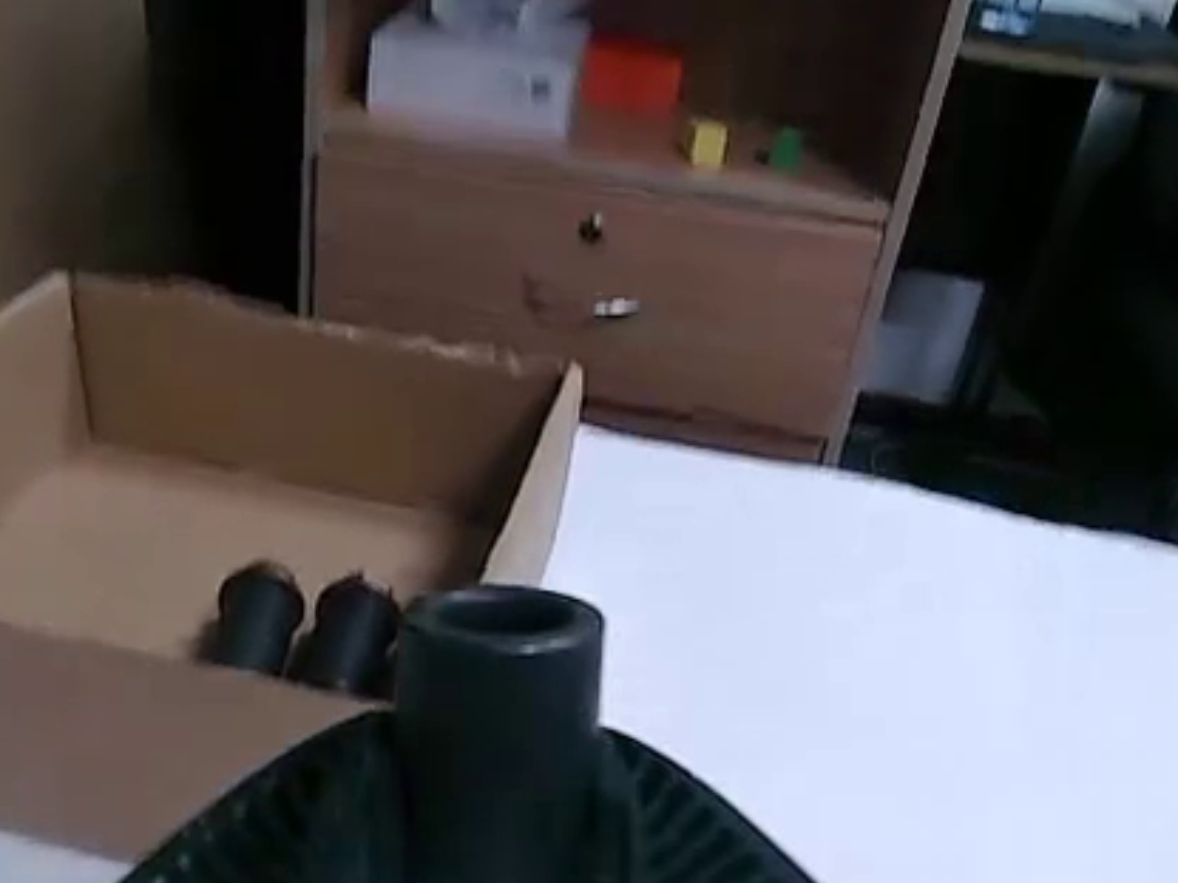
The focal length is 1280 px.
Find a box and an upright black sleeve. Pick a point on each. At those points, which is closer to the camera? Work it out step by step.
Box: pixel (29, 694), depth ≈ 24.2 cm
Upright black sleeve: pixel (498, 742), depth ≈ 12.0 cm
Comparison: 12.0 < 24.2
Answer: upright black sleeve
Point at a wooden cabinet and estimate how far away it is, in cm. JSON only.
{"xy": [597, 254], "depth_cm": 114.4}
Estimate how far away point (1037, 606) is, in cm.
39.1
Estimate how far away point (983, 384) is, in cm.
195.2
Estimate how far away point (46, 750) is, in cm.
24.9
